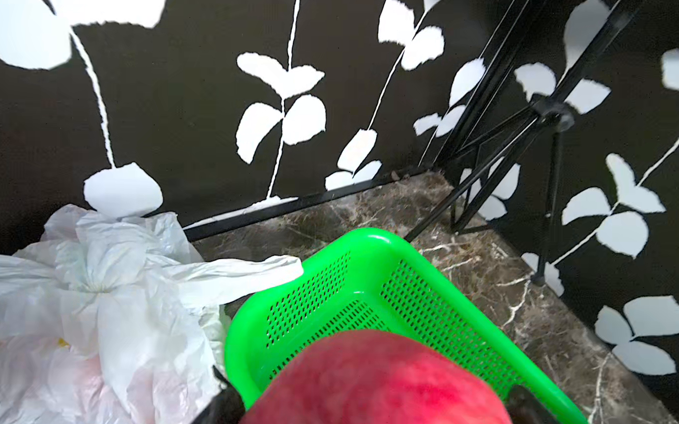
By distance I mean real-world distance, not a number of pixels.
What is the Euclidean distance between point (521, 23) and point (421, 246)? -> 44.1 cm
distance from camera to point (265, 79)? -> 41.1 cm
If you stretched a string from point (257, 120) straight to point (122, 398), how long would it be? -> 31.0 cm
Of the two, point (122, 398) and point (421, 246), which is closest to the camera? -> Point (122, 398)
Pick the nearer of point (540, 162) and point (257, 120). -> Point (257, 120)
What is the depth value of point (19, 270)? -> 27.8 cm
